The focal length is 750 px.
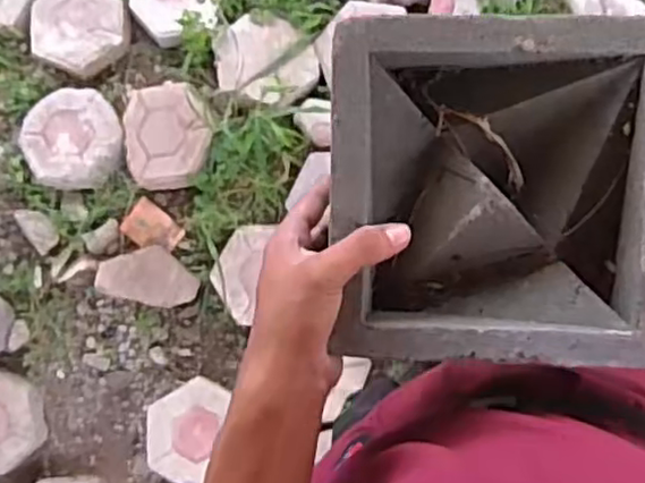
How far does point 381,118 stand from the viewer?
0.45 meters

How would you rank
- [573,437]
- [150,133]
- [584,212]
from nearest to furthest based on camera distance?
1. [573,437]
2. [584,212]
3. [150,133]

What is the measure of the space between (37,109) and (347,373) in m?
0.83

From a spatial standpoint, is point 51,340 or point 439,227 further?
point 51,340

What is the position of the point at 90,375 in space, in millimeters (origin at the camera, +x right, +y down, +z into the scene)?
(-480, 279, 1576)

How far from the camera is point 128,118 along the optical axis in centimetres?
154.2

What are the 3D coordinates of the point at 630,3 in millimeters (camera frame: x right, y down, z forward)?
(609, -469, 1453)

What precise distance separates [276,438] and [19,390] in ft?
4.18

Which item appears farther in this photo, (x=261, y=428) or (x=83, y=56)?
(x=83, y=56)

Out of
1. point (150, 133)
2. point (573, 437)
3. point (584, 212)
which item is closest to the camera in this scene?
point (573, 437)

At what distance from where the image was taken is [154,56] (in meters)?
1.59

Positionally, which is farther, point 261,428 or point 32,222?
point 32,222

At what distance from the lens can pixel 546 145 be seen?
45.2 cm

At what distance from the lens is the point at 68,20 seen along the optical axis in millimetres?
1593

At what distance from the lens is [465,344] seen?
42.9cm

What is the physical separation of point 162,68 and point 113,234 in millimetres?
360

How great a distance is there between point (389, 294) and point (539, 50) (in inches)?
6.82

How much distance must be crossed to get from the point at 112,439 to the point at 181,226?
460mm

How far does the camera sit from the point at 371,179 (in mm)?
460

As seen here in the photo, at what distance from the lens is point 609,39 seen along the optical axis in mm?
413

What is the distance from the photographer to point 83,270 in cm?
154.8

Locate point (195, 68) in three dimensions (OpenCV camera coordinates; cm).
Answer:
(-25.5, -34.9, 153.8)

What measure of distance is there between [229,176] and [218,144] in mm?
65
